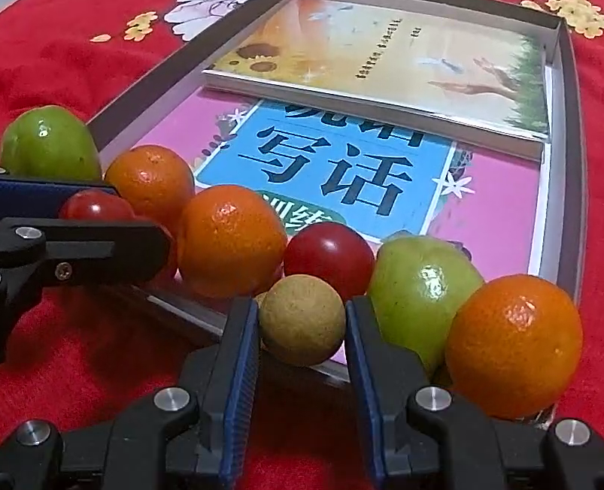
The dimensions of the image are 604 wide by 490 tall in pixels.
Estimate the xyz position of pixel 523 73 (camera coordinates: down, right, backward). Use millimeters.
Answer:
(-106, 141, -254)

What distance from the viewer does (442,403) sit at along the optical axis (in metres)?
0.08

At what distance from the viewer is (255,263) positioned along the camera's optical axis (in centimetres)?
15.2

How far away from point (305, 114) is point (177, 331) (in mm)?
144

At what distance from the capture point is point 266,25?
30.8 centimetres

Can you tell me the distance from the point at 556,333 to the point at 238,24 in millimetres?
282

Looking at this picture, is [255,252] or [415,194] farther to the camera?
[415,194]

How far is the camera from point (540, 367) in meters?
0.10

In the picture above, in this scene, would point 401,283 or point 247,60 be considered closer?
point 401,283

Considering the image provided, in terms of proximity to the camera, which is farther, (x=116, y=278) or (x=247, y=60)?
(x=247, y=60)

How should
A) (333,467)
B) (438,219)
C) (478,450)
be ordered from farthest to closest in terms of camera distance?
(438,219) > (333,467) > (478,450)

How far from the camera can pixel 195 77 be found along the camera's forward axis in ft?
0.88

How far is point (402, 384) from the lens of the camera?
0.09 meters

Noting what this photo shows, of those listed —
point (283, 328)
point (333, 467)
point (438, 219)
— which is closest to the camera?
point (283, 328)

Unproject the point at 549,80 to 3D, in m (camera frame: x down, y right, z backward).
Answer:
(-0.103, 0.162, -0.255)

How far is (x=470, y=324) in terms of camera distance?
0.11m

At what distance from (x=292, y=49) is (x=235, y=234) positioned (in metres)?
0.18

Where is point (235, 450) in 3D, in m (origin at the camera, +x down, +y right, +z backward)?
(0.038, -0.012, -0.078)

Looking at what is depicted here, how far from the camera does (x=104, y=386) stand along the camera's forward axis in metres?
0.16

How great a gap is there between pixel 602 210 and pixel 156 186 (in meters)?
0.20

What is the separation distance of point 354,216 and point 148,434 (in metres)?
0.14

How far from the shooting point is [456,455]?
66mm

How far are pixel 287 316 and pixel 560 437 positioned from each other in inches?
2.79
